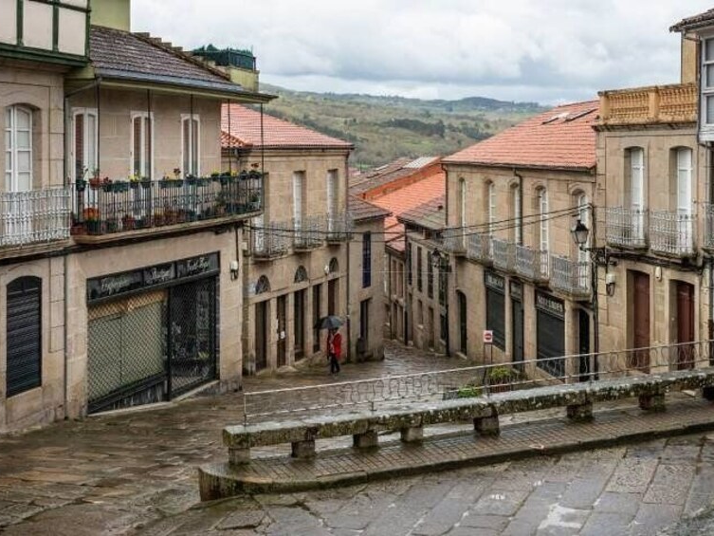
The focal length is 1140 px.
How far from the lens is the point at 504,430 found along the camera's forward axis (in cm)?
1354

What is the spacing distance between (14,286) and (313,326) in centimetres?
1913

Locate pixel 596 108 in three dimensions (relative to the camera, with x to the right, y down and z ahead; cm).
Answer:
(752, -500, 3570)

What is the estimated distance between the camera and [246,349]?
106 feet

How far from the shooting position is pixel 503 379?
21.9m

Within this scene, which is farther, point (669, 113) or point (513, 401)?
point (669, 113)

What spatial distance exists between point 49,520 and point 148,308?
1118cm

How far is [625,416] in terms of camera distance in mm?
14048

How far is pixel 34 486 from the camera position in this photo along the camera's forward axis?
45.0ft

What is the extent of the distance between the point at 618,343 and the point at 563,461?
16.0 m

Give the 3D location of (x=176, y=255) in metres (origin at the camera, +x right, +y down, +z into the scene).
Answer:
(-3.73, -0.26, 23.60)

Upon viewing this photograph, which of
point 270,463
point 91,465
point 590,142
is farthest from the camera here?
point 590,142

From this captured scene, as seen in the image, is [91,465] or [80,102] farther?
[80,102]

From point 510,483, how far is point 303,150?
24714mm

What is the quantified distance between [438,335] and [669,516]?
3608 cm

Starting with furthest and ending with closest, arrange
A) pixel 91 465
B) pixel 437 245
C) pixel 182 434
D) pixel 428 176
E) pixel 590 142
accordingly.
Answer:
pixel 428 176 > pixel 437 245 > pixel 590 142 > pixel 182 434 > pixel 91 465

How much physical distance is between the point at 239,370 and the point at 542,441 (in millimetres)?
14914

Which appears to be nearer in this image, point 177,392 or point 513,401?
point 513,401

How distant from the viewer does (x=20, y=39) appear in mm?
17902

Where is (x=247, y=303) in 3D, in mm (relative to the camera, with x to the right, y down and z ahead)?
(-3082, 992, 32194)

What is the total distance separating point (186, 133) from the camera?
24.8 m

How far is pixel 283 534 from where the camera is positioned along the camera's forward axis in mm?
10431

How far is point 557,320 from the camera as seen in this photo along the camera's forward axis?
31.7m
